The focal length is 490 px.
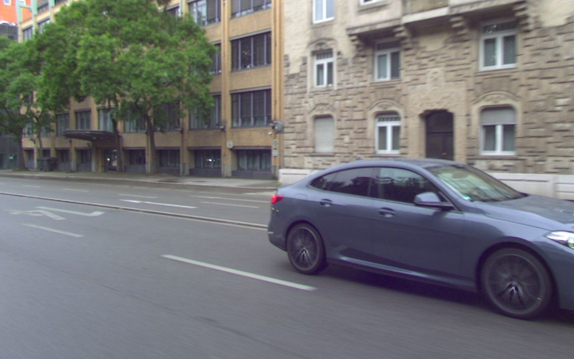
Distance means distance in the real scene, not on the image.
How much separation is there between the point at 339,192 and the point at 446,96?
16101 millimetres

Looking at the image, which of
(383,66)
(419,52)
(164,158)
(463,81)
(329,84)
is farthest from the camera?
(164,158)

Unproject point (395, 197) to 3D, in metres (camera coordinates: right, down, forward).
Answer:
(1.20, 0.20, 5.40)

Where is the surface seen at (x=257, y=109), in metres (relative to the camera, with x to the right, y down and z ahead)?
(-2.15, -5.09, 37.25)

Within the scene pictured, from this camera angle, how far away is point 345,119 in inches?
952

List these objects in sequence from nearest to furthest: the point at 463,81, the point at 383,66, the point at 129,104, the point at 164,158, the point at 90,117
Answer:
the point at 463,81, the point at 383,66, the point at 129,104, the point at 164,158, the point at 90,117

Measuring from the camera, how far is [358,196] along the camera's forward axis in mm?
6797

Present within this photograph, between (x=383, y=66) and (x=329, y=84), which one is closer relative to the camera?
(x=383, y=66)

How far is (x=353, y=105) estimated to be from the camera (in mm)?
23740

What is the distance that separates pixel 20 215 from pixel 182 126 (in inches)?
1180

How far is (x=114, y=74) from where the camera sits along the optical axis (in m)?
31.4

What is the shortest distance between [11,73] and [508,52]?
49888mm

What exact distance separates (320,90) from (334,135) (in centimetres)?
242

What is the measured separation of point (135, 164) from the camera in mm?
51675

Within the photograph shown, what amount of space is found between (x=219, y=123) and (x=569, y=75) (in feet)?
94.3

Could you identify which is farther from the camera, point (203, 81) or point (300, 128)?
point (203, 81)

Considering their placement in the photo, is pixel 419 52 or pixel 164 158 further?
pixel 164 158

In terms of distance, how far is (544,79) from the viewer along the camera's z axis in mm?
17266

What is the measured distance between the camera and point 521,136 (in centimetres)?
1800

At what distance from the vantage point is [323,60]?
2548cm

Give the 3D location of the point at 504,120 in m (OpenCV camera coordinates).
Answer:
(8.57, -2.22, 18.72)

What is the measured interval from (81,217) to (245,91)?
25276 mm

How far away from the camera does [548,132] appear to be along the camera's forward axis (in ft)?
56.6
